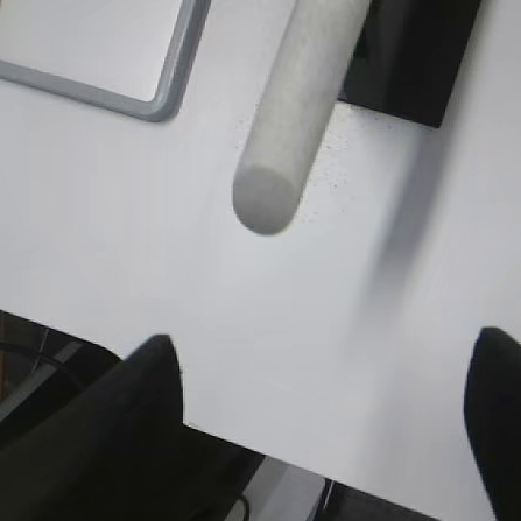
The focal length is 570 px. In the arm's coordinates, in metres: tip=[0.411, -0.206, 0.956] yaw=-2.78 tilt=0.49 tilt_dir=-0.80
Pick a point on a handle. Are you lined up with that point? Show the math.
Handle: pixel (309, 70)
Spot straight below the gripper: (389, 314)
Gap right in the picture ≈ -0.008 m
Gap up in the picture ≈ 0.074 m
Picture right, in the arm's axes = (cos(yaw), sin(yaw)) = (cos(-2.78), sin(-2.78)) = (-0.935, -0.354)
Picture up, in the arm's axes = (-sin(yaw), cos(yaw)) = (0.354, -0.935)
Move = gap right · picture right + gap up · picture up = -0.008 · (-0.935, -0.354) + 0.074 · (0.354, -0.935) = (0.034, -0.066) m
New position = tip + move = (0.411, -0.206) + (0.034, -0.066) = (0.445, -0.272) m
Distance to move = √(0.034² + (-0.066)²) = 0.074 m
Lined up (within 0.02 m)? 0.074 ≥ 0.02, so no
